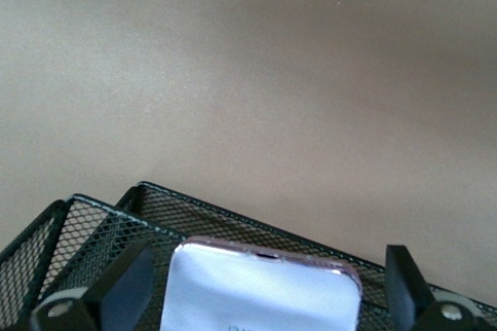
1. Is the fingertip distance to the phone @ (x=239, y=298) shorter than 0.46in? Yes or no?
No
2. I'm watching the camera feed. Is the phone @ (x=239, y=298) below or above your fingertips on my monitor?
Below
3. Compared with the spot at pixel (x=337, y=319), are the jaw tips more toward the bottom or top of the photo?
Top
